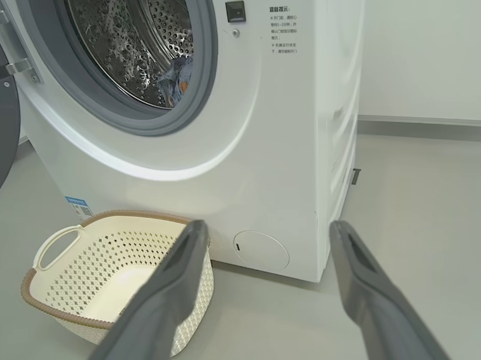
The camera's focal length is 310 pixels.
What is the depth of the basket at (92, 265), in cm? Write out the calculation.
Actual size ≈ 24.2 cm
Endpoints: (54, 317), (132, 211)
Size in the image = sqrt((132 - 54)^2 + (317 - 211)^2) = 132 px
Depth = focal length * actual size / size in the image = 310 * 24.2 / 132 = 56.8 cm
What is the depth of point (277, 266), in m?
0.597
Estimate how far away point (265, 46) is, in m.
0.352
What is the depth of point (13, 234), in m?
0.873
